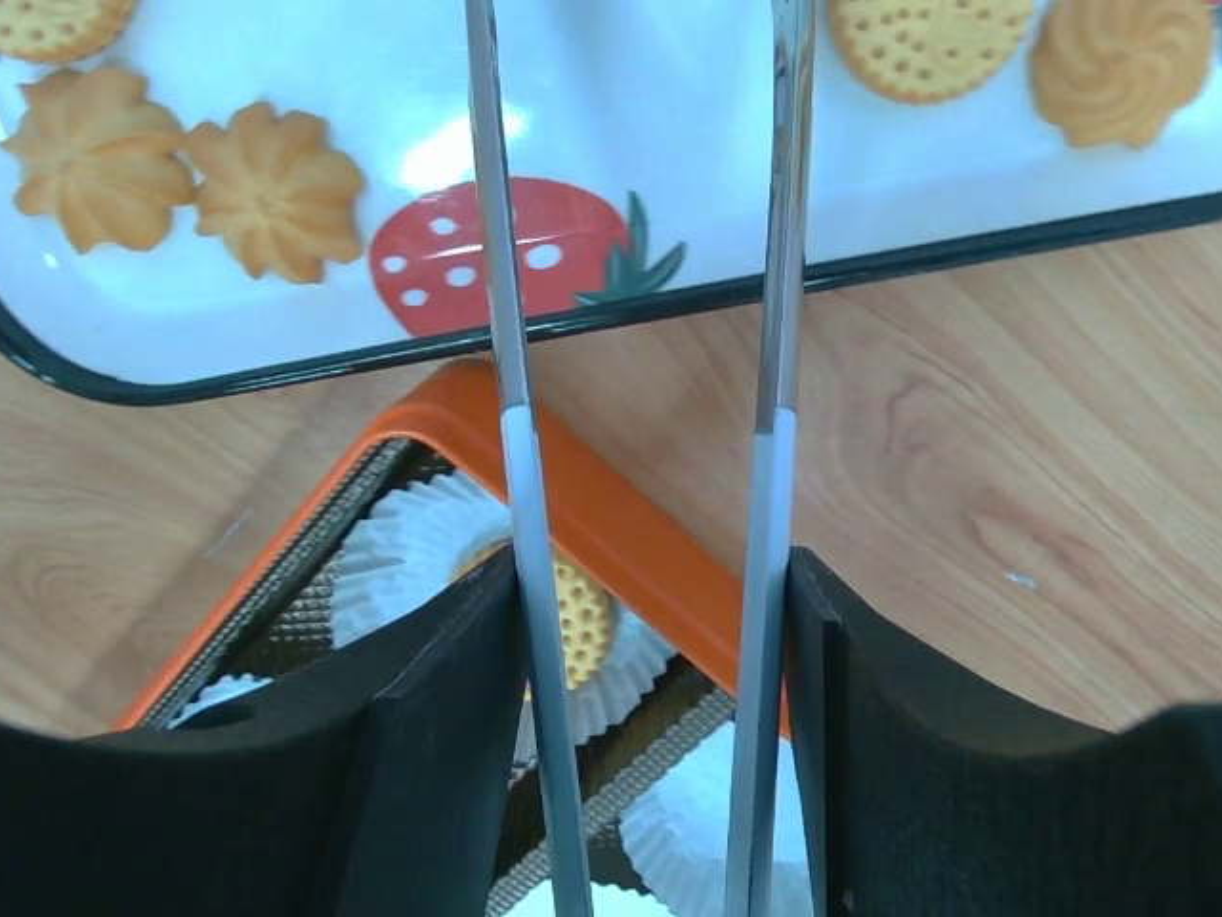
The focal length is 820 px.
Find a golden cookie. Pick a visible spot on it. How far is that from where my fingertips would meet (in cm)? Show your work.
Where the fingertips would meet: at (656, 562), depth ≈ 14.9 cm
Golden cookie: at (1121, 62), depth ≈ 18.9 cm
Ahead = object depth - fingertip depth = 18.9 - 14.9 = 4.0 cm
Right of the fingertips ≈ 10.6 cm
Down from the fingertips ≈ -11.1 cm
Distance = √(ahead² + right² + down²) = √(4.0² + 10.6² + (-11.1)²) = 15.9 cm
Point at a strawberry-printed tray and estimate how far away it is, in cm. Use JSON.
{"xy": [951, 182], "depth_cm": 20.6}
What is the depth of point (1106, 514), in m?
0.242
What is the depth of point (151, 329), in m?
0.212
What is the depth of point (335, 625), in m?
0.229
